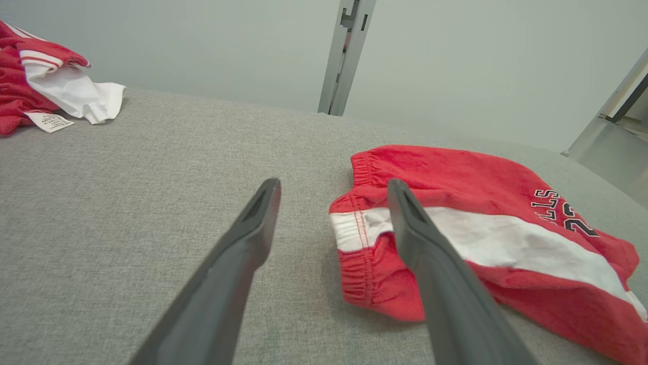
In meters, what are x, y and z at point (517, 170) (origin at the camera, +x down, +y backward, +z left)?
(-0.013, -0.291, -0.217)

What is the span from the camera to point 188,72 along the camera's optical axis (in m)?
0.611

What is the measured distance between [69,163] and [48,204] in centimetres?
5.1

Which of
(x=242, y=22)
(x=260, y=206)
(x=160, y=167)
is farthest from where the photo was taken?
(x=242, y=22)

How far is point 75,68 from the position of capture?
283mm

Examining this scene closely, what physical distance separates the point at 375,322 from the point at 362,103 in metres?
0.646

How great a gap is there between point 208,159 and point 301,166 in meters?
0.094

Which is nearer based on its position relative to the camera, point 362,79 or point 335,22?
point 335,22

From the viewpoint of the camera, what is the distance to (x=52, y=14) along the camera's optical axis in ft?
1.617

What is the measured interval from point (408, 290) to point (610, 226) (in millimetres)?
383

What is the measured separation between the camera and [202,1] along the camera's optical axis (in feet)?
1.737

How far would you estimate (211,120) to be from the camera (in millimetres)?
324

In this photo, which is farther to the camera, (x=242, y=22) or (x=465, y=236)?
(x=242, y=22)

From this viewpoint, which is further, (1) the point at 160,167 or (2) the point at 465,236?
(1) the point at 160,167

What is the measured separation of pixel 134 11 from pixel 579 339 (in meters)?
0.820

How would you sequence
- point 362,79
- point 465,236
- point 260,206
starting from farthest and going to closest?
1. point 362,79
2. point 465,236
3. point 260,206

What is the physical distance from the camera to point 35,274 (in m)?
0.152

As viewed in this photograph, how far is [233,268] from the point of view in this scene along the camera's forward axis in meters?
0.069

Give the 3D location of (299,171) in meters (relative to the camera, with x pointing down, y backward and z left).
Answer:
(-0.011, -0.276, 0.025)

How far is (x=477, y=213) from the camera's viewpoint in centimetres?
18.2

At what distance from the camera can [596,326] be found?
17.3 centimetres

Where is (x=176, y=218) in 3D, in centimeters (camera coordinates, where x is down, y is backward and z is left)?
(2.7, -20.2, 11.2)

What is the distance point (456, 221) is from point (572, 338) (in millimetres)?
137
